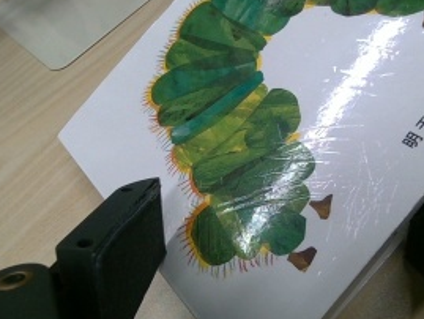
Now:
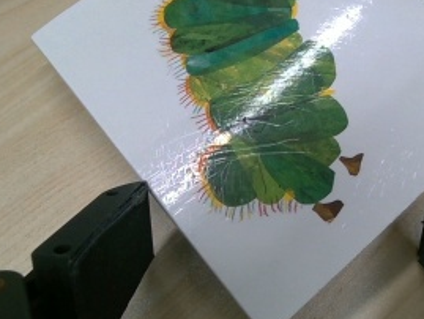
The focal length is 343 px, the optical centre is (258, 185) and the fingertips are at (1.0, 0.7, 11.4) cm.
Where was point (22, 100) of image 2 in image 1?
[47, 187]
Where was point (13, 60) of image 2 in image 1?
[41, 154]
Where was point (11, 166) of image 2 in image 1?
[38, 245]
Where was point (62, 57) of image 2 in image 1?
[78, 147]
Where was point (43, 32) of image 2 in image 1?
[66, 129]
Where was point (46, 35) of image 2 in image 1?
[68, 130]
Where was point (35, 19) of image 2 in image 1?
[59, 117]
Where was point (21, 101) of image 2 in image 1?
[46, 188]
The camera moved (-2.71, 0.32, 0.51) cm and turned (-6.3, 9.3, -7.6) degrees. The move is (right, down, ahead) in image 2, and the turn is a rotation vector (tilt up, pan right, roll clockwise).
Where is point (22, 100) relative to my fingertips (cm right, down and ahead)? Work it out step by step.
In image 1: (47, 187)
Lens distortion: small
Corrected for the turn = (47, 187) rotated by (6.3, -9.3, 7.6) degrees = (-37, 111)
Disparity in x = -37 - 22 = -59 px
Pixels from centre = -37 - 258 = -295 px
Depth = (focal length · move right - pixels from centre · move ahead) / disparity = (343 · (-2.71) - (-295) · 0.51) / (-59) = (-929.53 - (-150.45)) / (-59) = -779.08 / (-59) = 13.2 cm
Right of the camera = (x - centre x) · depth / focal length = (22 - 258) · 13.2 / 343 = -9.1 cm
Down from the camera = (y - centre y) · depth / focal length = (100 - 185) · 13.2 / 343 = -3.3 cm
From the fingertips = (right, down, depth) - fingertips = (-9.1, -3.3, 13.2) - (1.0, 0.7, 11.4) = (-10.1, -4.0, 1.8) cm
Between the fingers? no
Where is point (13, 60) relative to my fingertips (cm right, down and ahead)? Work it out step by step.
In image 1: (41, 154)
Lens distortion: small
Corrected for the turn = (41, 154) rotated by (6.3, -9.3, 7.6) degrees = (-43, 72)
Disparity in x = -43 - 13 = -56 px
Pixels from centre = -43 - 258 = -301 px
Depth = (focal length · move right - pixels from centre · move ahead) / disparity = (343 · (-2.71) - (-301) · 0.51) / (-56) = (-929.53 - (-153.51)) / (-56) = -776.02 / (-56) = 13.9 cm
Right of the camera ≈ -10.1 cm
Down from the camera ≈ -5.1 cm
From the fingertips = (right, down, depth) - fingertips = (-10.1, -5.1, 13.9) - (1.0, 0.7, 11.4) = (-11.1, -5.8, 2.5) cm
Between the fingers? no
